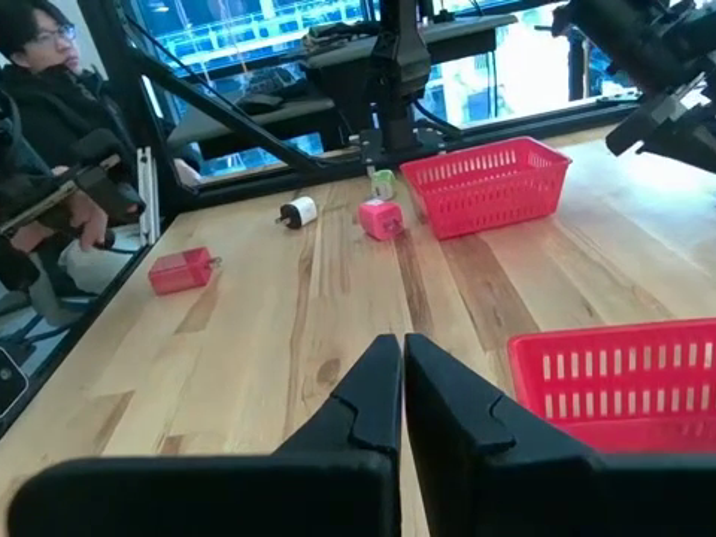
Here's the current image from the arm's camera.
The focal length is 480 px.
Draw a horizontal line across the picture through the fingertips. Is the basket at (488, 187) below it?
No.
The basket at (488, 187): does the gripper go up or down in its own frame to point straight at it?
down
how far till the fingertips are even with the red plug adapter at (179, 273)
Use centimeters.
37.3
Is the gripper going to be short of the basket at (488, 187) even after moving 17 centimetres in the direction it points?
Yes.
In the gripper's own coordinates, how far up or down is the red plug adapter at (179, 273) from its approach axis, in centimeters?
12.6 down
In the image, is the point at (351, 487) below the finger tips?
Yes.
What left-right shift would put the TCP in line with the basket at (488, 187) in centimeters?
10.9 right
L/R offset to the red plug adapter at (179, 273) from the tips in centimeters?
20.4 left
